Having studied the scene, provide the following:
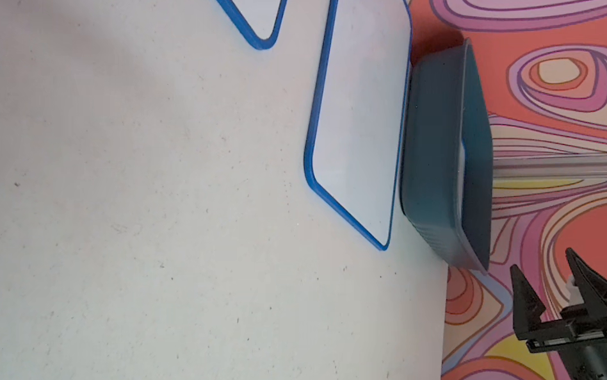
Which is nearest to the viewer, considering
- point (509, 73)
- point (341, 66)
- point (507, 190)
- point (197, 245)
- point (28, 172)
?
point (28, 172)

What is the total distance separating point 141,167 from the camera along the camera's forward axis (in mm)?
192

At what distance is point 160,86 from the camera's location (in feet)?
0.666

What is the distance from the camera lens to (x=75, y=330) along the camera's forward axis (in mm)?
162

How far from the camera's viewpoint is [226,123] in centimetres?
24.8

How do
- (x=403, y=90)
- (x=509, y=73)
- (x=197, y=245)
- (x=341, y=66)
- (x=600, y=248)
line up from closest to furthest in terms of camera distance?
(x=197, y=245) < (x=341, y=66) < (x=403, y=90) < (x=509, y=73) < (x=600, y=248)

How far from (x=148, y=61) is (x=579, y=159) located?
85.9cm

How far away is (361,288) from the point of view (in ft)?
1.413

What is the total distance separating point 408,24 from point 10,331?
551mm

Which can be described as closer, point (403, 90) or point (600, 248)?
point (403, 90)

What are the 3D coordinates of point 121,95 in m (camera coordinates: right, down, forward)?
(-0.079, -0.038, 0.183)

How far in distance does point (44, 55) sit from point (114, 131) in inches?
1.46

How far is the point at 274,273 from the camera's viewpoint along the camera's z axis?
0.290 metres

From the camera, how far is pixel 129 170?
0.186m

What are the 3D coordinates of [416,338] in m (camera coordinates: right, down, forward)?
(0.161, 0.201, 0.621)

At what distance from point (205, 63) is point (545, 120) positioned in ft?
2.276

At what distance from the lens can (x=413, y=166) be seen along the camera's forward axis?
538 millimetres

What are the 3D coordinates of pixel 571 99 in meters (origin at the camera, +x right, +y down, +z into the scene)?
(0.411, -0.130, 0.692)

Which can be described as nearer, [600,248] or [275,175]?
[275,175]

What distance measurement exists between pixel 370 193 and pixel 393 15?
21.2cm

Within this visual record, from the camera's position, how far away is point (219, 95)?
0.795 feet

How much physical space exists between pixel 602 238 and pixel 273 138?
2.438 ft

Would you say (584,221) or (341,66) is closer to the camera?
(341,66)
